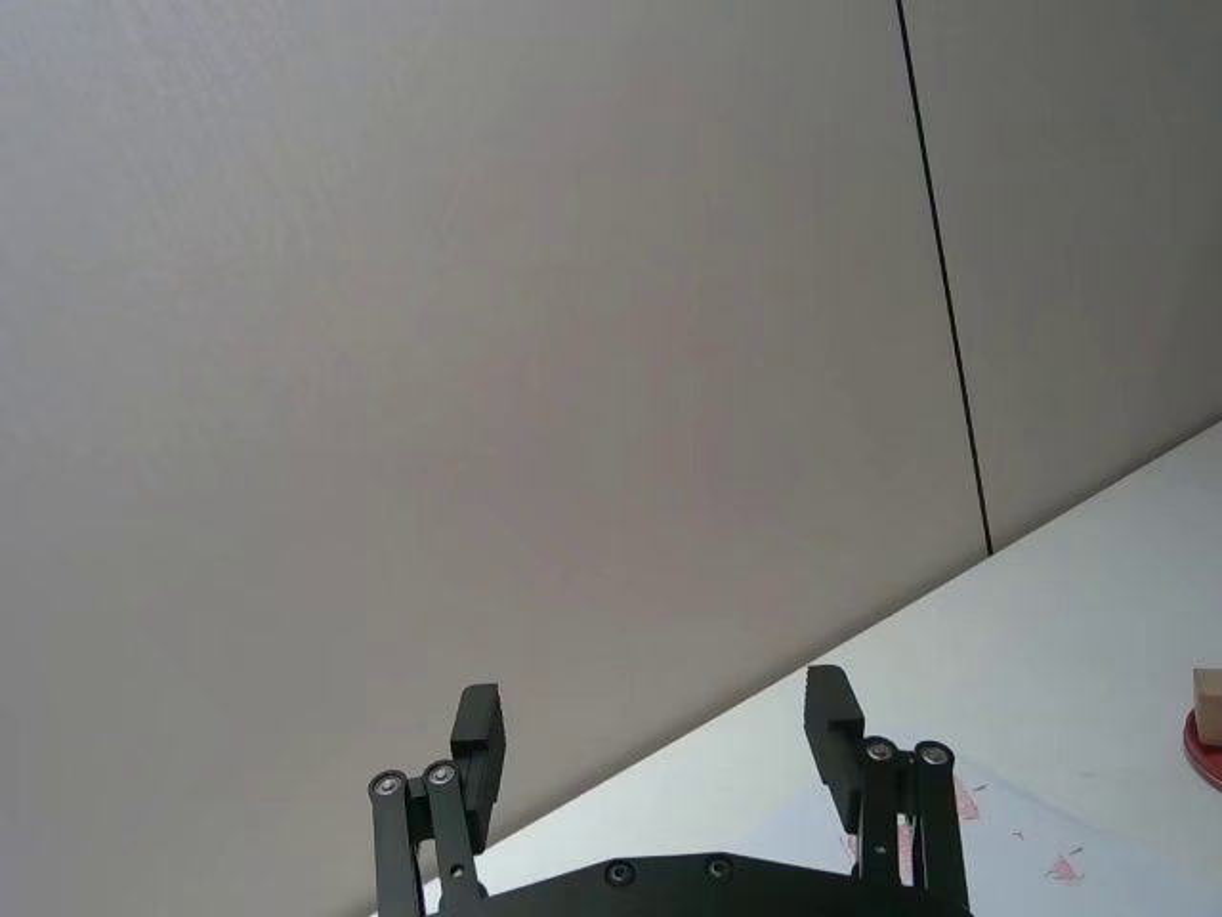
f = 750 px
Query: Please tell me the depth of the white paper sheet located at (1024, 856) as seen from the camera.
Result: The white paper sheet located at (1024, 856) sits about 30.6 centimetres away.
